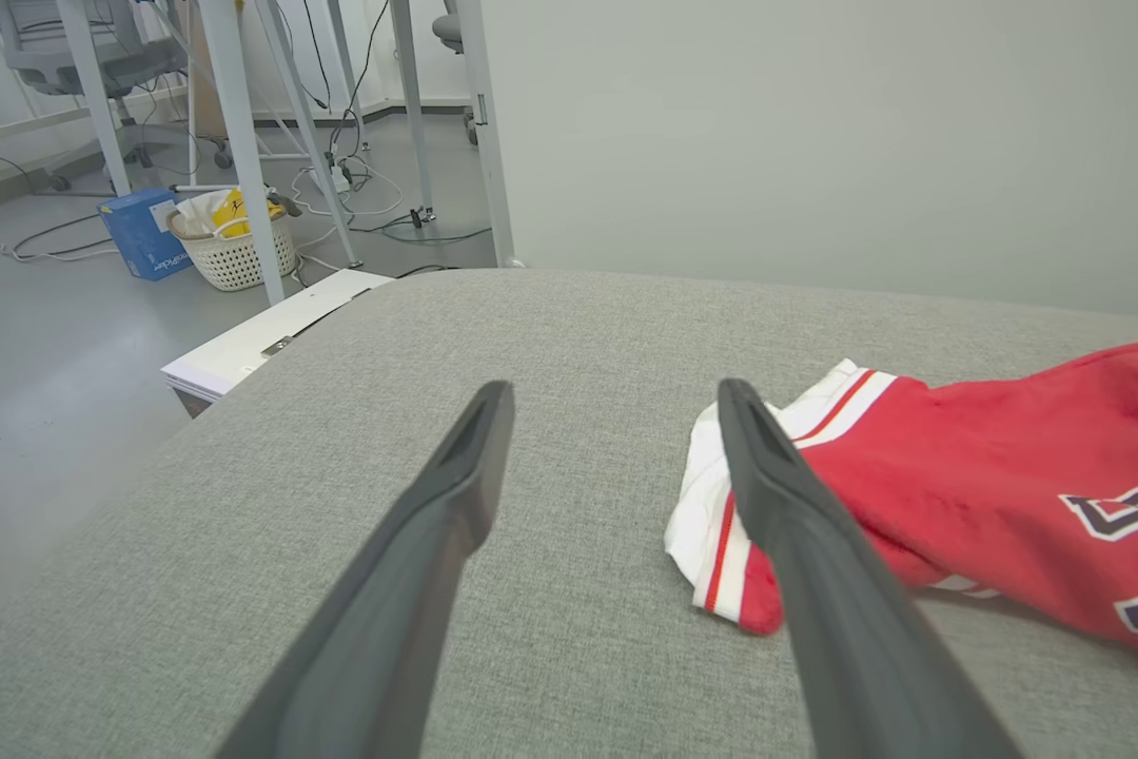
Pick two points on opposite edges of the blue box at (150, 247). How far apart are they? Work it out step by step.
Real span ~ 22.3 cm
Opposite edges: (133, 193), (160, 279)
Apparent span = sqrt((160 - 133)**2 + (279 - 193)**2) = 90 px
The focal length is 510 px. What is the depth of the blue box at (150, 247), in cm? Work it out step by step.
Distance = focal length * real span / apparent span = 510 * 22.3 / 90 = 126.4 cm
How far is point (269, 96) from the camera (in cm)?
251.5
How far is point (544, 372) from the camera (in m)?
0.306
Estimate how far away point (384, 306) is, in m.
0.414
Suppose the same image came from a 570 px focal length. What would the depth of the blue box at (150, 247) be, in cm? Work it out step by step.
Distance = focal length * real span / apparent span = 570 * 22.3 / 90 = 141.2 cm
